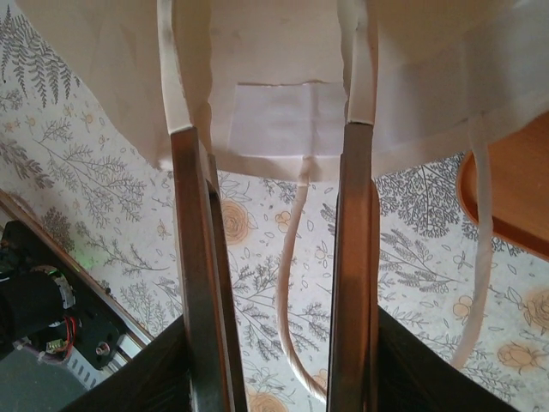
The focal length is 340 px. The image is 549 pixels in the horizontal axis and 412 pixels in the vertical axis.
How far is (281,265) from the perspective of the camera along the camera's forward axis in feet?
0.905

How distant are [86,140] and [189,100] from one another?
0.314 meters

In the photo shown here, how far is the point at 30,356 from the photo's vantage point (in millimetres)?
432

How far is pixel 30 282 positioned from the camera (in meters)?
0.342

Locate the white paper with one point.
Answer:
(274, 51)

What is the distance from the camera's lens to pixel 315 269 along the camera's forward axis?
0.270 m

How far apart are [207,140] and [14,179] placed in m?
0.429

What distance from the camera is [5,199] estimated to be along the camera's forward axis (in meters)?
0.406

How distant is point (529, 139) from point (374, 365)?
0.200 metres

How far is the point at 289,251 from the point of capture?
0.272 meters

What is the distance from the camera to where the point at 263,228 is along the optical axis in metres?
0.282

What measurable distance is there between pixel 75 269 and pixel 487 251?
0.399 m

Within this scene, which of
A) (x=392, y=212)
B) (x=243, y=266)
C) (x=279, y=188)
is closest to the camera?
(x=392, y=212)

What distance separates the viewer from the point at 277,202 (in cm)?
27.3

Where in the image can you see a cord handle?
[284,284]

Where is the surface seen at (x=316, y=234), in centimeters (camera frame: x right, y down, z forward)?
(3.2, 2.0, 26.5)

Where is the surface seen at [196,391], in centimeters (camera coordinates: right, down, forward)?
(-1.7, 3.8, 7.0)

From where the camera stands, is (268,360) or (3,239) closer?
(268,360)

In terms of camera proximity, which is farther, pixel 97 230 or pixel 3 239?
pixel 3 239
